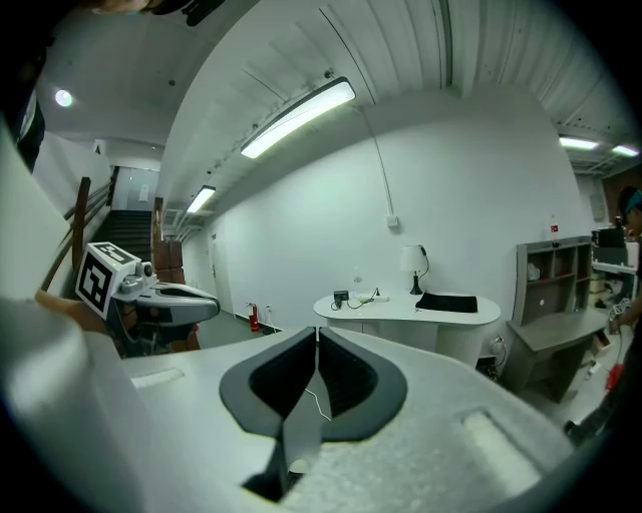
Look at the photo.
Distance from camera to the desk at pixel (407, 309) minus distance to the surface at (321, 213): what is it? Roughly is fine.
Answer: approx. -0.7 m
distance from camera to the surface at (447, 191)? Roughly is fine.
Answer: approx. 0.9 m
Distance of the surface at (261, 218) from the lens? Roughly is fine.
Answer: approx. 2.1 m
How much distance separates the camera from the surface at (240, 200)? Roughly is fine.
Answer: approx. 2.4 m
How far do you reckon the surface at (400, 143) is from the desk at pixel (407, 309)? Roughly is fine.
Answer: approx. 1.3 m
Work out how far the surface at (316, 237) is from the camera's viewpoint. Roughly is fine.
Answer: approx. 1.6 m
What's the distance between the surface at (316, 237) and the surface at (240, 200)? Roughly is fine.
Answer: approx. 1.8 m
